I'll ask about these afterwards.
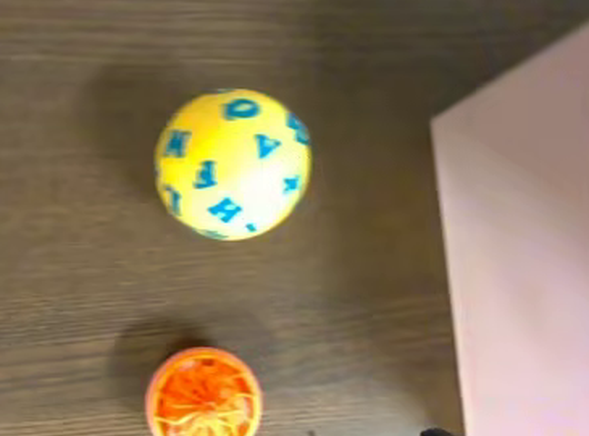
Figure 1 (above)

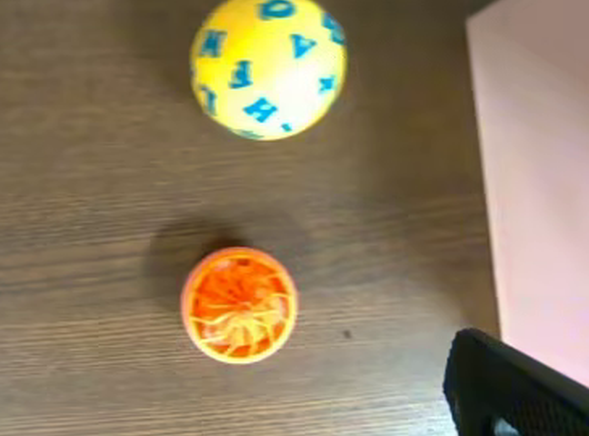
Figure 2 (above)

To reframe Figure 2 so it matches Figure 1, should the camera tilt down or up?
Up.
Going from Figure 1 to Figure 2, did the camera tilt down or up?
Down.
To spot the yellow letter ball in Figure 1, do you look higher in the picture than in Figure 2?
No.
